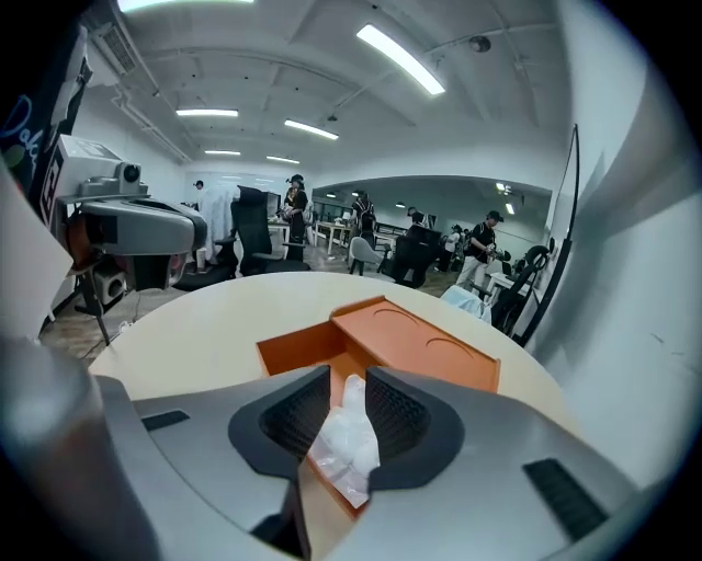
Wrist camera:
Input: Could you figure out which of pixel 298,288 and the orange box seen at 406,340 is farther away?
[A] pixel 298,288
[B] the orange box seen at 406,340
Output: [A]
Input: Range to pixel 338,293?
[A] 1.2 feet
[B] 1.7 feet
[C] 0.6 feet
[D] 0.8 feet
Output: [B]
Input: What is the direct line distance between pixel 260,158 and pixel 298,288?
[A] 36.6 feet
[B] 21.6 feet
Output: [B]
